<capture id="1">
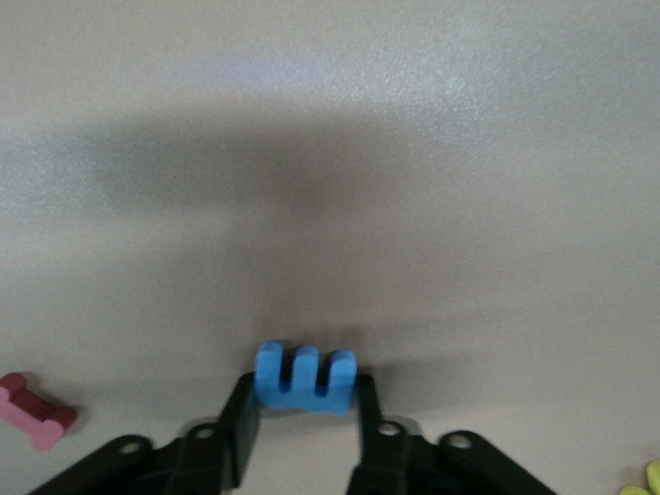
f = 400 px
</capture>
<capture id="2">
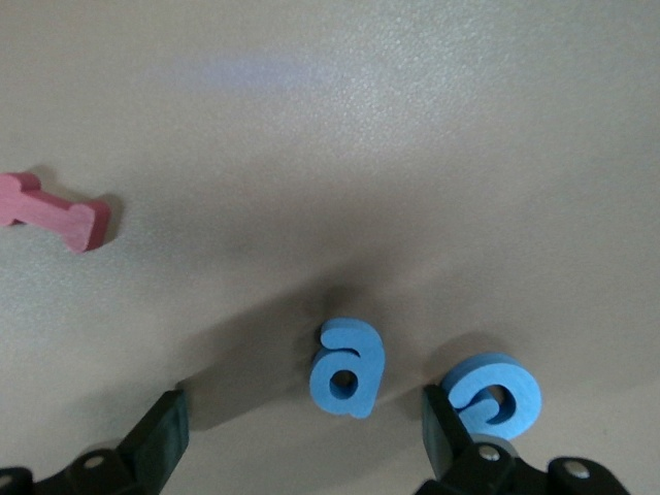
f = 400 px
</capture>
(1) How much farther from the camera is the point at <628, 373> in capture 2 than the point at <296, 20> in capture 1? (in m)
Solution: 0.023 m
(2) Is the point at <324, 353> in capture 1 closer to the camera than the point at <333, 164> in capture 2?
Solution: no
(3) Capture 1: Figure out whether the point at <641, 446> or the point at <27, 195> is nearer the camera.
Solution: the point at <27, 195>
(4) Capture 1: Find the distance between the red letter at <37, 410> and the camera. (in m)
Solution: 0.152 m
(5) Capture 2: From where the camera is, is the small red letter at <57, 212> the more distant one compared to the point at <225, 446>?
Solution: no
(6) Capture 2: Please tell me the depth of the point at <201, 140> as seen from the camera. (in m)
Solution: 0.125 m
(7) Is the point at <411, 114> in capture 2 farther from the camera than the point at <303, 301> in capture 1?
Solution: no
